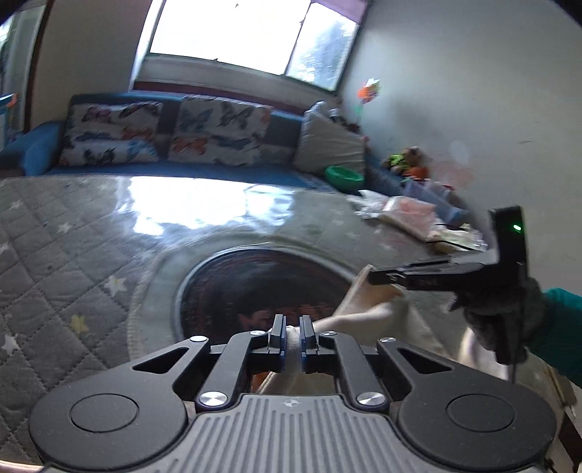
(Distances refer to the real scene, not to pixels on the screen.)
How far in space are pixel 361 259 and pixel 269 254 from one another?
0.504 ft

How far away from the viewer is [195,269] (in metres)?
0.296

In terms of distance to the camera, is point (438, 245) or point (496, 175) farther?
point (496, 175)

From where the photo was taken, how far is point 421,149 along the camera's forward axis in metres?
1.893

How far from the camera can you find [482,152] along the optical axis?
143.3 cm

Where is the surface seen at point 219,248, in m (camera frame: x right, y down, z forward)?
(-0.096, -0.009, 0.343)

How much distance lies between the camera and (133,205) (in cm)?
36.0

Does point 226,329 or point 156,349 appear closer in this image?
point 156,349

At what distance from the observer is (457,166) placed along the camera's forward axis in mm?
1629

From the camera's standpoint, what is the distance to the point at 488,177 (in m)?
1.419

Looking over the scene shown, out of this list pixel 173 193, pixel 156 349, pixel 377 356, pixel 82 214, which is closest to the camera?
pixel 377 356

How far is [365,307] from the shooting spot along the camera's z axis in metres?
0.321

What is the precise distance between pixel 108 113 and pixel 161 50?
1.168m

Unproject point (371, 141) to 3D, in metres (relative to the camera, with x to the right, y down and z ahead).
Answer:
(0.753, -1.085, 2.343)

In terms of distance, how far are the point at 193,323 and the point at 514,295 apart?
0.325m

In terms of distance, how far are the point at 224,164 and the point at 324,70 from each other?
1.878 meters

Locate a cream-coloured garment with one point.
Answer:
(364, 313)

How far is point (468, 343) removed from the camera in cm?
30.5
